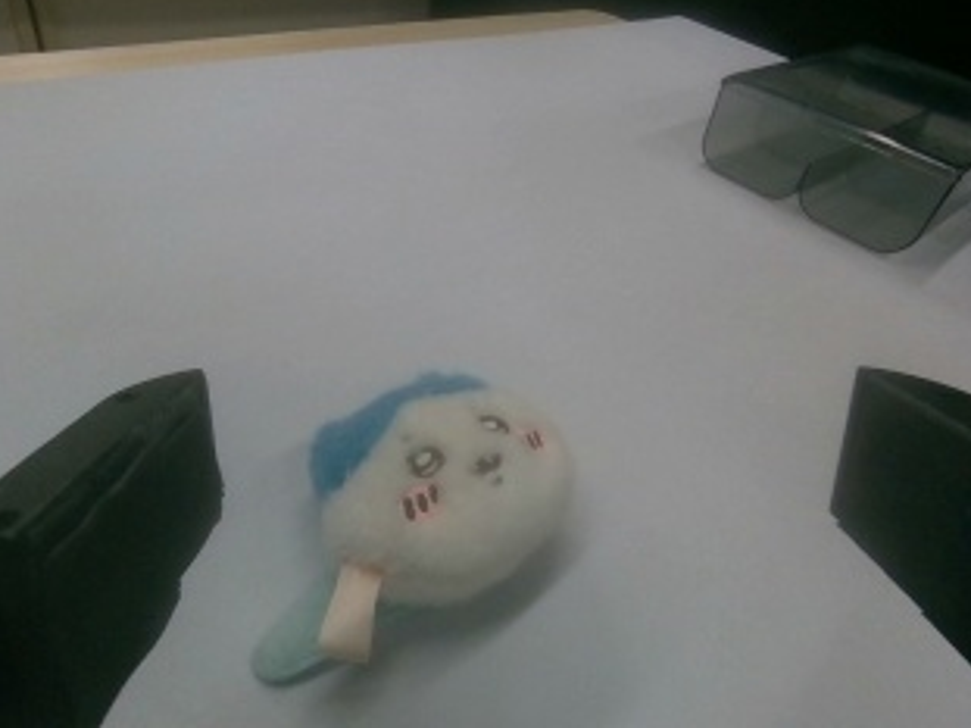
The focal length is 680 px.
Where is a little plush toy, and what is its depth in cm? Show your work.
Position in the image: (441, 463)
Opposite edges: (329, 423), (439, 608)
Size in pixels = √((439 - 329)² + (608 - 423)²) = 215 px
Real size ≈ 5.0 cm
Distance from the camera = focal length × real size / size in pixels = 680 × 5.0 / 215 = 15.8 cm
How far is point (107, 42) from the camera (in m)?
1.348
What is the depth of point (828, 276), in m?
0.307
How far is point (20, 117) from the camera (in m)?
0.313
